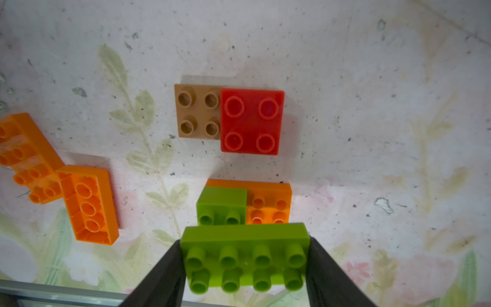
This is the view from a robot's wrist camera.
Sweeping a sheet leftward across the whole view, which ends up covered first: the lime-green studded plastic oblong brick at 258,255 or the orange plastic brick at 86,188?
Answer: the lime-green studded plastic oblong brick
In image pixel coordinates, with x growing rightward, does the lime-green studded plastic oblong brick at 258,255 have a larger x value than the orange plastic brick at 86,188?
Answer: yes
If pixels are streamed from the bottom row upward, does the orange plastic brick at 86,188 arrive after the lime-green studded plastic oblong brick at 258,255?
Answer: yes
